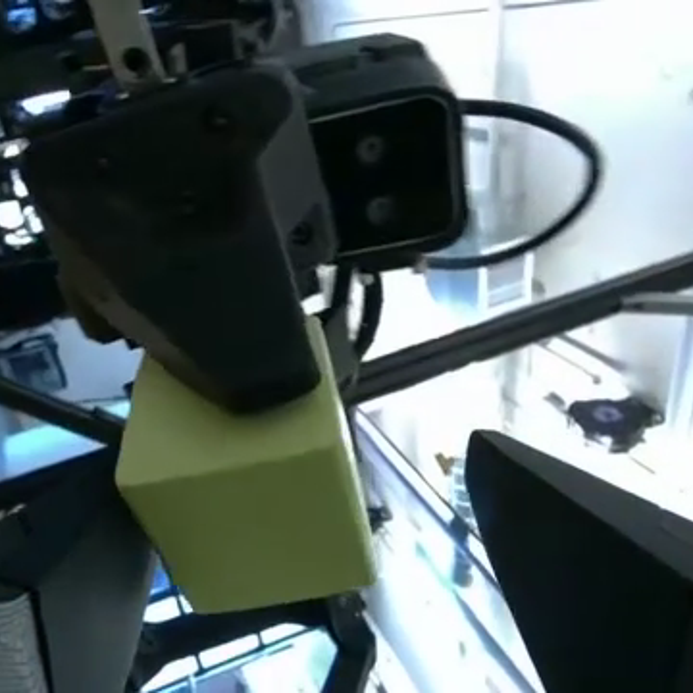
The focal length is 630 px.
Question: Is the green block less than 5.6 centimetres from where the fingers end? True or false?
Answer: True.

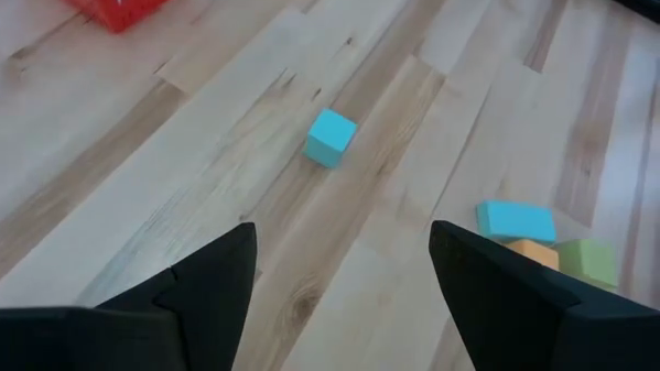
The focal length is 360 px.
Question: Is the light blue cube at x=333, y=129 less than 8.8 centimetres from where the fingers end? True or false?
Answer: False.

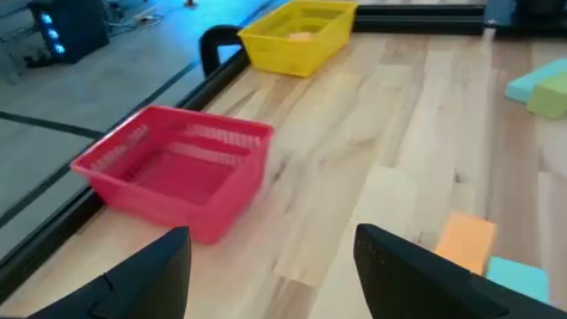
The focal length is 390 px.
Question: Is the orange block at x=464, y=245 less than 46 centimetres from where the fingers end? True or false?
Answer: True.

